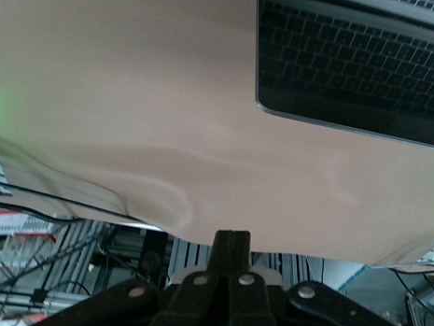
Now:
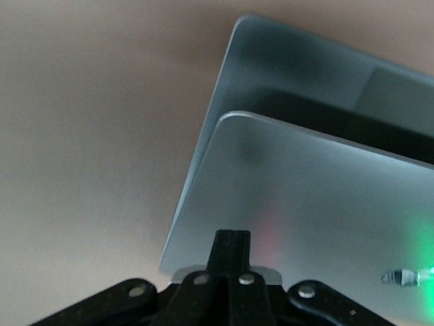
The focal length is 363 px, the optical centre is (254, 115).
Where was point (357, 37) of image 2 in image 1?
out of view
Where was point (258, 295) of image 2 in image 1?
on the gripper
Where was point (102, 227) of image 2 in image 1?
out of view
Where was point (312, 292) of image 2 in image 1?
on the gripper
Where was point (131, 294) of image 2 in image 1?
on the gripper
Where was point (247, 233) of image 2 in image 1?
on the gripper
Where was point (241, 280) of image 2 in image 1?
on the gripper
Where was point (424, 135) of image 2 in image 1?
out of view
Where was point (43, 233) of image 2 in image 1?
out of view
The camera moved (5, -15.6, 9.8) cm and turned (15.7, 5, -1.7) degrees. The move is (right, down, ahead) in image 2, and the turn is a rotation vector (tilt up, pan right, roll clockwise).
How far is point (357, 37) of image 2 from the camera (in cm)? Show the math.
In image 1: out of view, so can't triangulate
Estimated depth ≈ 21.1 cm
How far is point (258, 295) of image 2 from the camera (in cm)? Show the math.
In image 1: it moves with the camera, so can't triangulate
Estimated depth ≈ 10.8 cm
